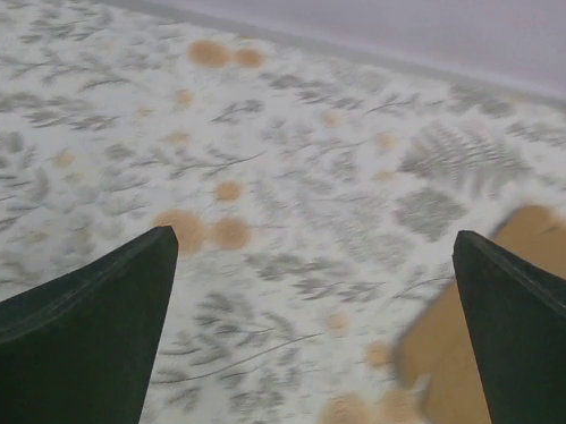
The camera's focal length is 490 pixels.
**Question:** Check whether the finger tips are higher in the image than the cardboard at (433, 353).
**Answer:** Yes.

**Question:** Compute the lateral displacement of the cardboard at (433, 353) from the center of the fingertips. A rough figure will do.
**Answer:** Roughly 8cm to the right for the cardboard.

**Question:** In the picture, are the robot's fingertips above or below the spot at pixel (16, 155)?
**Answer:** The robot's fingertips appear below the spot at pixel (16, 155) in the picture.

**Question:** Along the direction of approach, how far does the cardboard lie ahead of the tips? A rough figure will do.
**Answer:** Approx. 5cm.

